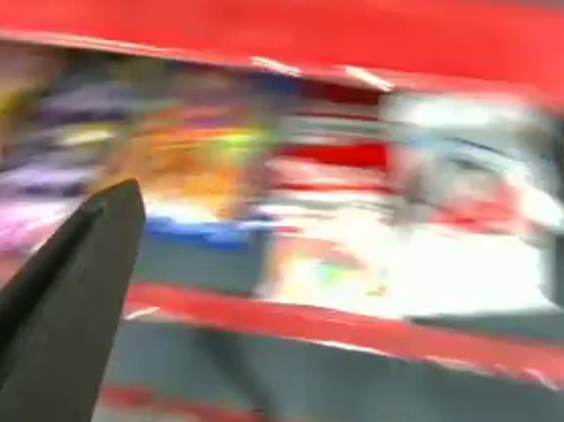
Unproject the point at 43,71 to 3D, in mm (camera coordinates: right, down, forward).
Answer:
(-261, -154, 774)

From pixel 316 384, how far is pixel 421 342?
39.3 cm

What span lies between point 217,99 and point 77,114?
15.3cm

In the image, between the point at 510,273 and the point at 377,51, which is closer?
the point at 377,51

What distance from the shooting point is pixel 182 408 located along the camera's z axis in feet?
3.30

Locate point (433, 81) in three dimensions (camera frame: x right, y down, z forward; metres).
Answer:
(0.063, -0.053, 0.272)

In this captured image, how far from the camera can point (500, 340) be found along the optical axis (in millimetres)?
614

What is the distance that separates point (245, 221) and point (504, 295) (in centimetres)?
26.1

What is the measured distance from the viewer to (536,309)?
2.003 ft

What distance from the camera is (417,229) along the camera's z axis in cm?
62.8

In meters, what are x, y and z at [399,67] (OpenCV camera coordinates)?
(0.049, -0.058, 0.270)

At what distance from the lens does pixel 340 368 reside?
1.00 m

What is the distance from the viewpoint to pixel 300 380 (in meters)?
1.00

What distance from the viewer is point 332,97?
70.4 cm

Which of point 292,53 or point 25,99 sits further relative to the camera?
point 25,99

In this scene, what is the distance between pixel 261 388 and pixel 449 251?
484 millimetres

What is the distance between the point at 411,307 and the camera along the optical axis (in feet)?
2.04

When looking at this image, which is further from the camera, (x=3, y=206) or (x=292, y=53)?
(x=3, y=206)

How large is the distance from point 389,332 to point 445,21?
42.7 cm

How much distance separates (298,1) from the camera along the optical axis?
0.863 ft

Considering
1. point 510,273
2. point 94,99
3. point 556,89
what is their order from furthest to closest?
point 94,99
point 510,273
point 556,89

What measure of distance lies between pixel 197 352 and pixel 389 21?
0.84 metres

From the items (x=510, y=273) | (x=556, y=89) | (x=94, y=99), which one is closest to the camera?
(x=556, y=89)
